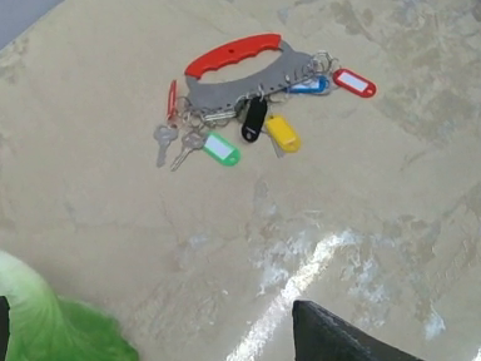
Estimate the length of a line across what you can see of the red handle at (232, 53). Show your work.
True size: about 11.7 cm
Opposite edges: (184, 71), (279, 36)
Size in the image = sqrt((279 - 184)^2 + (71 - 36)^2) = 101 px
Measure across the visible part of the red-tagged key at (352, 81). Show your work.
True size: about 4.9 cm
Opposite edges: (334, 72), (375, 93)
Size in the image = sqrt((375 - 334)^2 + (93 - 72)^2) = 46 px
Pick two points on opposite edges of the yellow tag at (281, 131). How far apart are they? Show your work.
True size: about 4.7 cm
Opposite edges: (269, 117), (297, 151)
Size in the image = sqrt((297 - 269)^2 + (151 - 117)^2) = 44 px
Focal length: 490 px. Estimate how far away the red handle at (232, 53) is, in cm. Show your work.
Depth = focal length * true size / size in the image = 490 * 11.7 / 101 = 56.8 cm
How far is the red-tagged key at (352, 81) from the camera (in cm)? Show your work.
Depth = focal length * true size / size in the image = 490 * 4.9 / 46 = 52.2 cm
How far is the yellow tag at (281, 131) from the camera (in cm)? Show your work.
Depth = focal length * true size / size in the image = 490 * 4.7 / 44 = 52.3 cm
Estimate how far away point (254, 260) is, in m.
0.444
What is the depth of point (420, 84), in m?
0.513
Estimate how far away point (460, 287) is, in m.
0.414
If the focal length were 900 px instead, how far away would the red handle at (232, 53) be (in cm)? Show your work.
Depth = focal length * true size / size in the image = 900 * 11.7 / 101 = 104.3 cm
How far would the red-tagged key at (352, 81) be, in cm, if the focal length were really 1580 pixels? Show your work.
Depth = focal length * true size / size in the image = 1580 * 4.9 / 46 = 168.3 cm
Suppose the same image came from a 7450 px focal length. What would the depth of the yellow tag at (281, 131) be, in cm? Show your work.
Depth = focal length * true size / size in the image = 7450 * 4.7 / 44 = 795.8 cm
